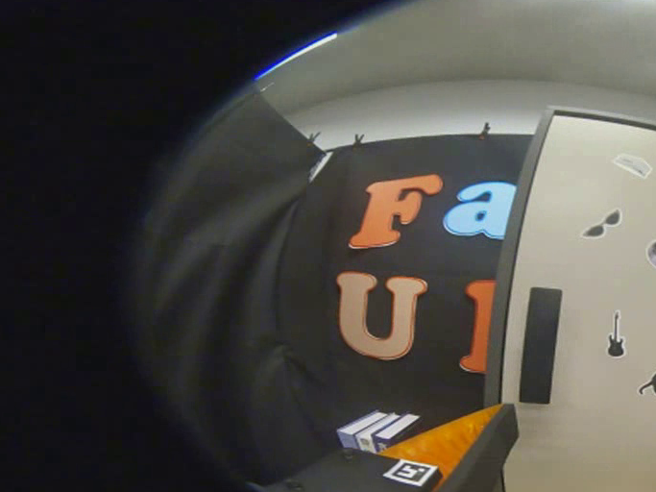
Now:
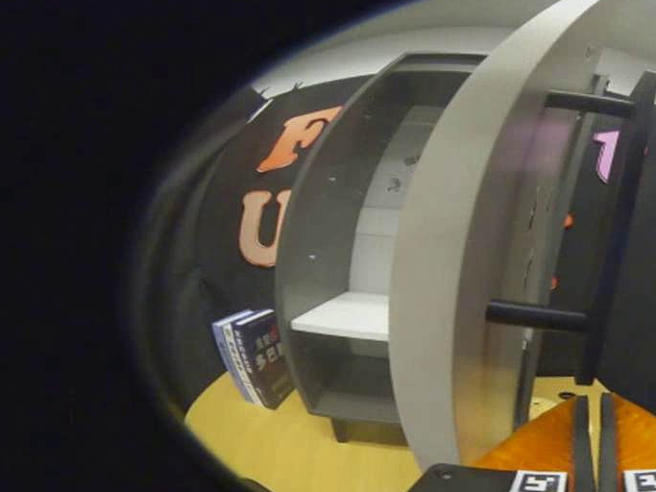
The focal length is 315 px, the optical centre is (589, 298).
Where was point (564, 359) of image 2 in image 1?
out of view
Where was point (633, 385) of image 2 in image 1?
out of view
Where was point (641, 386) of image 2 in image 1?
out of view
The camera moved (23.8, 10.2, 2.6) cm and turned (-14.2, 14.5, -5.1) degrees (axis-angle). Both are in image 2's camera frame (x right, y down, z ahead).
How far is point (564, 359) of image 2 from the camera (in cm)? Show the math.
In image 1: out of view, so can't triangulate
Depth by eye ~ 109.7 cm
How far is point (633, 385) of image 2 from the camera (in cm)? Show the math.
In image 1: out of view, so can't triangulate
Depth by eye ~ 125.5 cm
